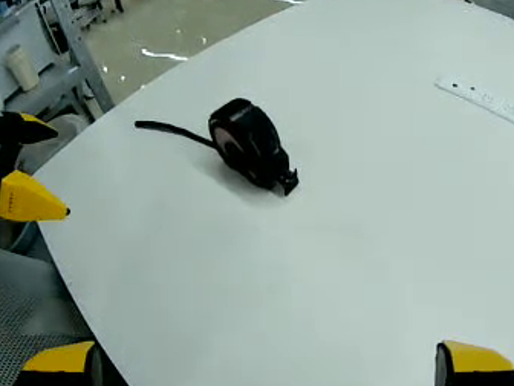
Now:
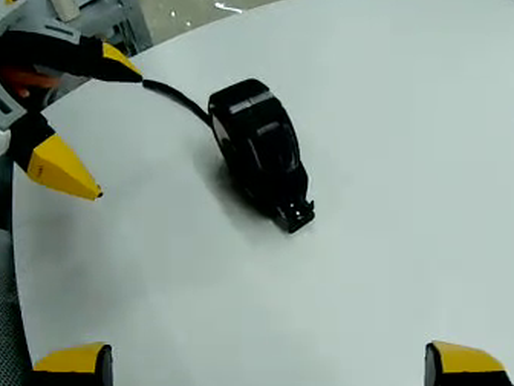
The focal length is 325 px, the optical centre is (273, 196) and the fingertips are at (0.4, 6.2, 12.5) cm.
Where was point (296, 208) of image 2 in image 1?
[285, 178]
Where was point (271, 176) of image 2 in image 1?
[265, 159]
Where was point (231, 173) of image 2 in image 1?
[232, 168]
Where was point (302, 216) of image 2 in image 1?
[290, 182]
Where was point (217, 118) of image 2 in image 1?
[221, 128]
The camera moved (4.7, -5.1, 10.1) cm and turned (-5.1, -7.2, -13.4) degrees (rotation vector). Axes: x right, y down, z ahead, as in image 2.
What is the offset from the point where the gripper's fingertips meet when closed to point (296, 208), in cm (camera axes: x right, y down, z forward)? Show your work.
Match in image 1: (285, 178)
Lens distortion: small
With the camera's turn undone = (285, 178) rotated by (5.1, 7.2, 13.4) degrees = (334, 157)
Parallax in y = 157 - 208 = -51 px
Pixels from centre = 157 - 196 = -39 px
Depth = (focal length · move down - pixels from centre · move ahead) / parallax = (325 · (-5.1) - (-39) · 10.1) / (-51) = (-1657.5 - (-393.9)) / (-51) = -1263.6 / (-51) = 24.8 cm
Right of the camera = (x - centre x) · depth / focal length = (296 - 273) · 24.8 / 325 = 1.8 cm
Down from the camera = (y - centre y) · depth / focal length = (208 - 196) · 24.8 / 325 = 0.9 cm
From the fingertips = (right, down, depth) - fingertips = (1.8, 0.9, 24.8) - (0.4, 6.2, 12.5) = (1.4, -5.3, 12.3) cm
Would closing now pinch that exact spot? no
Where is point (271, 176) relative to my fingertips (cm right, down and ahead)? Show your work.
Match in image 1: (265, 159)
Lens distortion: small
With the camera's turn undone = (265, 159) rotated by (5.1, 7.2, 13.4) degrees = (318, 133)
Parallax in x = 318 - 271 = 47 px
Pixels from centre = 318 - 273 = 45 px
Depth = (focal length · move right - pixels from centre · move ahead) / parallax = (325 · 4.7 - 45 · 10.1) / 47 = (1527.5 - 454.5) / 47 = 1073 / 47 = 22.8 cm
Right of the camera = (x - centre x) · depth / focal length = (271 - 273) · 22.8 / 325 = -0.1 cm
Down from the camera = (y - centre y) · depth / focal length = (176 - 196) · 22.8 / 325 = -1.4 cm
From the fingertips = (right, down, depth) - fingertips = (-0.1, -1.4, 22.8) - (0.4, 6.2, 12.5) = (-0.5, -7.6, 10.3) cm
Would closing now pinch that exact spot? no
